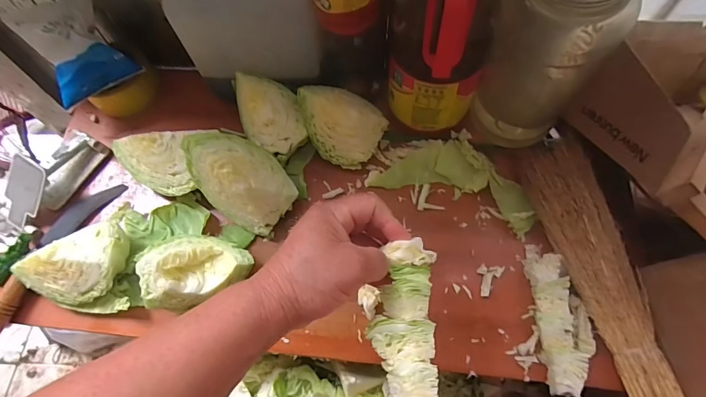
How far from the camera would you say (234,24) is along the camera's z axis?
0.45 metres

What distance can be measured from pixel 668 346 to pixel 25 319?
28.70 inches

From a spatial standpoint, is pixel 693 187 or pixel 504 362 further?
pixel 504 362

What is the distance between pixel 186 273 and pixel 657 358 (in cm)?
50.3

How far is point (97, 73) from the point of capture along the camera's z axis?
0.51 m

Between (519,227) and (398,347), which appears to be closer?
(398,347)

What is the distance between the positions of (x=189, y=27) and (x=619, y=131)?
19.38 inches

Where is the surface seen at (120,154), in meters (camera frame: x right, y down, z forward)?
(-0.303, -0.058, 0.501)

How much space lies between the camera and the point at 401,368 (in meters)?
0.27

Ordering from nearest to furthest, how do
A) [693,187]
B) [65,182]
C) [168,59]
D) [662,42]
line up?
1. [693,187]
2. [662,42]
3. [65,182]
4. [168,59]

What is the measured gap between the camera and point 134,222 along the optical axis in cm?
49.9

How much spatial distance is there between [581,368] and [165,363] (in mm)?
380

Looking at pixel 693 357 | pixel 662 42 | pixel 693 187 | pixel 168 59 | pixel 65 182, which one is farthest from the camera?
pixel 168 59

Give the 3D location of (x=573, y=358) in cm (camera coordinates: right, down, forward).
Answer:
(22.2, 16.1, 38.7)

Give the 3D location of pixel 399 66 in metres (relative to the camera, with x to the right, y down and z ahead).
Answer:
(0.052, -0.149, 0.436)

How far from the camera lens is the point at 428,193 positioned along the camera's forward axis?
0.50 metres

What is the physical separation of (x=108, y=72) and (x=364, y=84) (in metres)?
0.35

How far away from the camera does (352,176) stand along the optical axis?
515mm

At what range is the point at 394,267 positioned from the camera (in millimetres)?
302

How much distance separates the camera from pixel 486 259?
46.3 cm

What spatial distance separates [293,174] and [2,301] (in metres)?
0.37

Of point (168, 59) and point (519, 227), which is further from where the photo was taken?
point (168, 59)

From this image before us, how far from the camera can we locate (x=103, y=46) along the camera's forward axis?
0.52 metres
